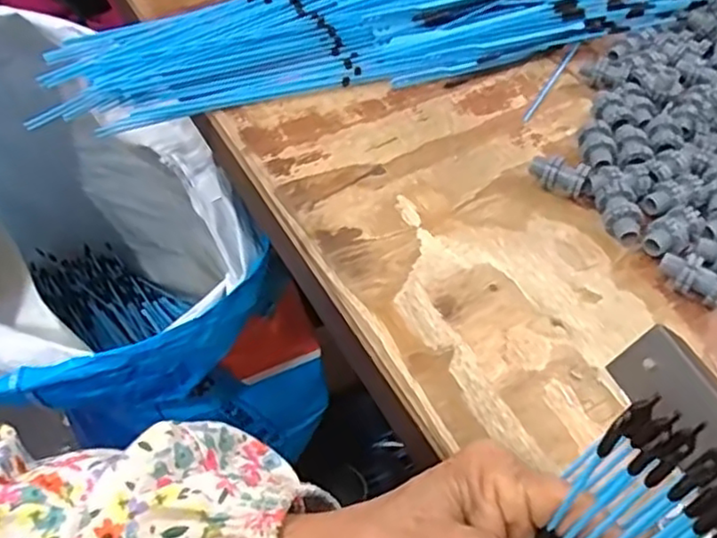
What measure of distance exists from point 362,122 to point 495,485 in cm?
31.5

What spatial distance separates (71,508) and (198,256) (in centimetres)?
75.7

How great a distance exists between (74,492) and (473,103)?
0.383 metres

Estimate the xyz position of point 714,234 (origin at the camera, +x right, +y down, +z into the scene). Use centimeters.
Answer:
(21.9, -2.2, 40.6)

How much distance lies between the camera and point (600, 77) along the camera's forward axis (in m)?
0.523

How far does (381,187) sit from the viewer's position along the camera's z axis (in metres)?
0.451

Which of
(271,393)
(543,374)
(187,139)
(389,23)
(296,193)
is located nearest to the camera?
(543,374)

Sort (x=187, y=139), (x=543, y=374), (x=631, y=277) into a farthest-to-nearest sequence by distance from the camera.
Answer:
(x=187, y=139) → (x=631, y=277) → (x=543, y=374)

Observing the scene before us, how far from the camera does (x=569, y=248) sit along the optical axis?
1.373ft

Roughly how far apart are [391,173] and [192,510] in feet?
0.873

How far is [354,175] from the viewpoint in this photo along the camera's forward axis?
456mm

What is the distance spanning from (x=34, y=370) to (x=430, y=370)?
0.362 metres

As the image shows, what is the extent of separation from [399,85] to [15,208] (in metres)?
0.687

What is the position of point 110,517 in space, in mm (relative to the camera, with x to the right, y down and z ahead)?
(-101, 100, 280)

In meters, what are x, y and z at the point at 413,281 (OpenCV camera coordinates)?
(0.033, 0.006, 0.398)

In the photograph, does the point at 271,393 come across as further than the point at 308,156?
Yes

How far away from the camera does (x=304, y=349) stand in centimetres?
74.2

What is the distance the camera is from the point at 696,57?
1.754ft

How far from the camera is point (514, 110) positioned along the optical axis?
51.1cm

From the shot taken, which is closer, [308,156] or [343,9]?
[308,156]

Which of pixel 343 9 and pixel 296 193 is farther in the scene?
pixel 343 9

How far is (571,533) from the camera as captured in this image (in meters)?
0.243

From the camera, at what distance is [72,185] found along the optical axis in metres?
0.946
